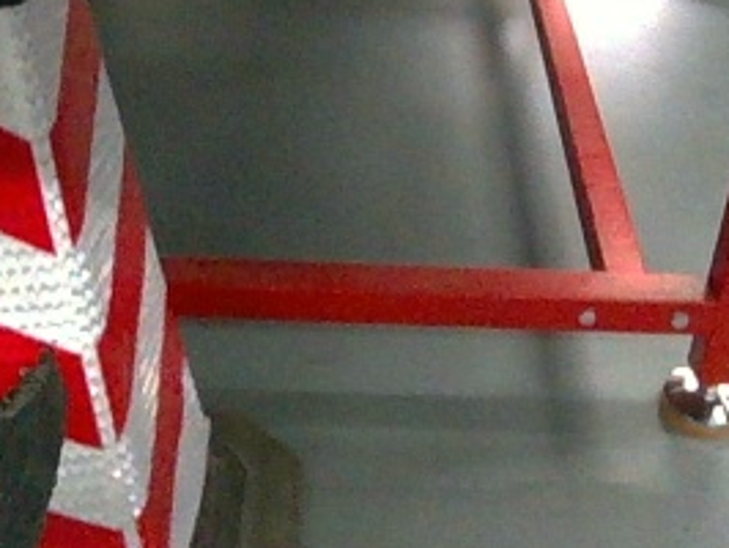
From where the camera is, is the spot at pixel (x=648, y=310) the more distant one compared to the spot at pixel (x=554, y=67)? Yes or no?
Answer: No.
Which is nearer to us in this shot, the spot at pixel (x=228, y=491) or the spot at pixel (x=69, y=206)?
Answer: The spot at pixel (x=69, y=206).
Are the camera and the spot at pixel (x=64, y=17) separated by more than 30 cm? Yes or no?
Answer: Yes.
